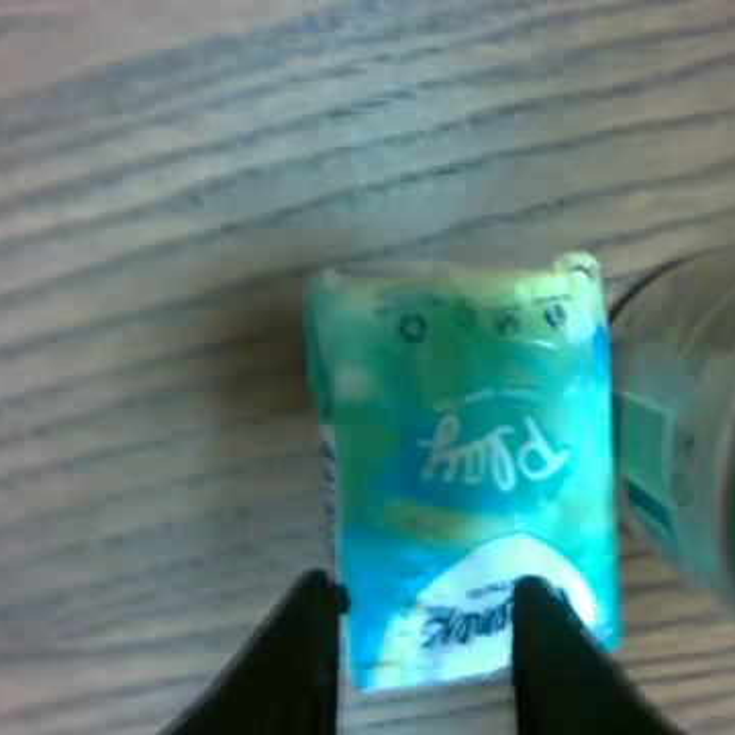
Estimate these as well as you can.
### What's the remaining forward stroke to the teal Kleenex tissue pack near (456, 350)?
23 millimeters

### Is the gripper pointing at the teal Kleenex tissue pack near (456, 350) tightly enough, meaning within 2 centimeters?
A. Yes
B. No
B.

